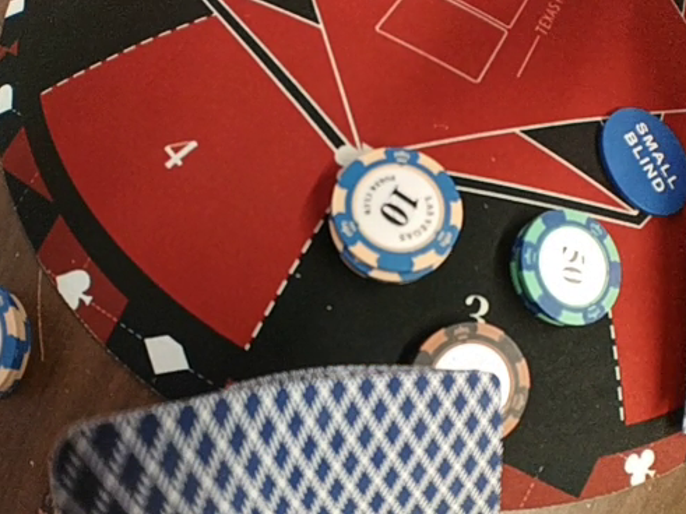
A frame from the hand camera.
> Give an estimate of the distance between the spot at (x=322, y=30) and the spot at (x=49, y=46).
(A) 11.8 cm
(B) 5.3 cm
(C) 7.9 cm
A
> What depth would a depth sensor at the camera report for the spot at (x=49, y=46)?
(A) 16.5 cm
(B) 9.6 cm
A
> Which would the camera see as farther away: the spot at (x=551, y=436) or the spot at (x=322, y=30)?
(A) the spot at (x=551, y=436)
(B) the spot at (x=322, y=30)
B
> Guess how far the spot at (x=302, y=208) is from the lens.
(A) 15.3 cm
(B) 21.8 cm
A
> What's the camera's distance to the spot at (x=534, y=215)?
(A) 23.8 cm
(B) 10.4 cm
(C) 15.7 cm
C
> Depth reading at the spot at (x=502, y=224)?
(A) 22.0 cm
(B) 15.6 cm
B
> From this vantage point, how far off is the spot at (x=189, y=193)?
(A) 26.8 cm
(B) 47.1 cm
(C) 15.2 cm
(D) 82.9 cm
C
